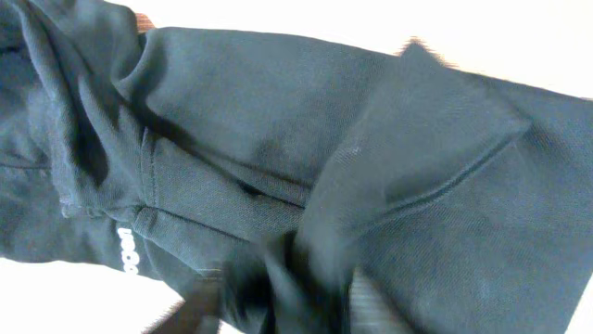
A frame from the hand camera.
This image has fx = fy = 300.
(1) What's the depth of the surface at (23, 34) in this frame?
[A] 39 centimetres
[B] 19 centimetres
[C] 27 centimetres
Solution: B
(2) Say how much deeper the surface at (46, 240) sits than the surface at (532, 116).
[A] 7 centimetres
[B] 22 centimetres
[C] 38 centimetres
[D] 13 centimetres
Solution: A
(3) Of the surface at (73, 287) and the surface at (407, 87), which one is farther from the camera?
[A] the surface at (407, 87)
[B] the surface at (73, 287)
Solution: B
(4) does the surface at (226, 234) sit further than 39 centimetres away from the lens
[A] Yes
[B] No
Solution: B
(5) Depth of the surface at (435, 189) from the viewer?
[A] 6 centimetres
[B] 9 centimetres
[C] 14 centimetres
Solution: C
